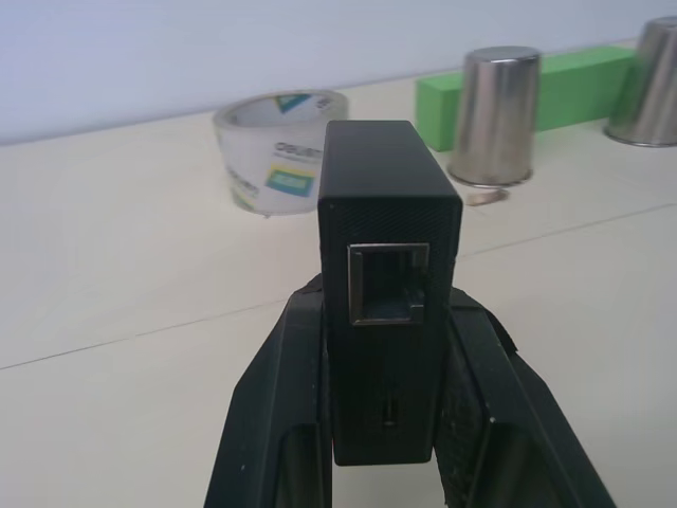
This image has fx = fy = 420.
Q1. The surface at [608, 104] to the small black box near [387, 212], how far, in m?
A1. 0.426 meters

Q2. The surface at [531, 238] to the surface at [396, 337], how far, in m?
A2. 0.215 meters

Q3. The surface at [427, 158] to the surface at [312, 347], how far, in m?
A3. 0.040 meters

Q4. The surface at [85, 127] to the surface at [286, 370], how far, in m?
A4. 0.568 meters

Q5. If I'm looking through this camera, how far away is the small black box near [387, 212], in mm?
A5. 62 millimeters

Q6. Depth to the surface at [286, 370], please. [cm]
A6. 6.3 centimeters

